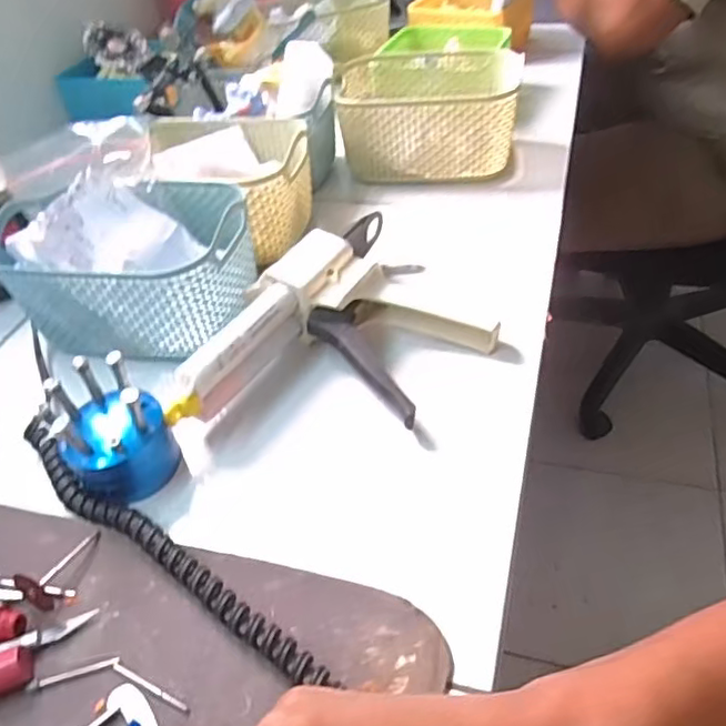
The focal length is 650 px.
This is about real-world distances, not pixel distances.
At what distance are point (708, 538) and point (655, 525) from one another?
0.119m

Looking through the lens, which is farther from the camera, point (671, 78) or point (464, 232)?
point (671, 78)

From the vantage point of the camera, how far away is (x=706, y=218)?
1.044 m

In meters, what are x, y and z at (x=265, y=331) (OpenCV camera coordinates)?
(-0.061, -0.020, 0.410)

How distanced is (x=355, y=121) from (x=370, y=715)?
499 millimetres

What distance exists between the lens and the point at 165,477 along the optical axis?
389 mm

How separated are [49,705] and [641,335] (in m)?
1.357

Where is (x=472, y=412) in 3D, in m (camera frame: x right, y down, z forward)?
(0.068, 0.031, 0.403)

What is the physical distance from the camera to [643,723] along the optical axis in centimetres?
20.0

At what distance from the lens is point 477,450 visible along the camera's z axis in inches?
14.95

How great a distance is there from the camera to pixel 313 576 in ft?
1.079

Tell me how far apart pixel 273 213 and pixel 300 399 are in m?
0.163

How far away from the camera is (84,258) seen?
1.496ft

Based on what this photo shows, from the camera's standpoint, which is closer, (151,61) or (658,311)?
(151,61)

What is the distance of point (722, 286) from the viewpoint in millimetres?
1584

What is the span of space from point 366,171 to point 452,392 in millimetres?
281

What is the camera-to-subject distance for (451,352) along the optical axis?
0.441m

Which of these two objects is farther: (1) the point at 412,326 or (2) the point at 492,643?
(1) the point at 412,326

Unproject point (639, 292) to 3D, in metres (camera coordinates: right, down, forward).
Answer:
(0.601, -0.153, 1.413)

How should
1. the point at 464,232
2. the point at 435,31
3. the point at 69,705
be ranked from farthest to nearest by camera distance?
the point at 435,31
the point at 464,232
the point at 69,705

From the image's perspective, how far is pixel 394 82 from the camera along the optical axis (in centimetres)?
66.1

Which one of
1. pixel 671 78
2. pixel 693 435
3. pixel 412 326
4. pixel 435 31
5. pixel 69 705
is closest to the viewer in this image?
pixel 69 705

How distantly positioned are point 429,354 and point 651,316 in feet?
3.700
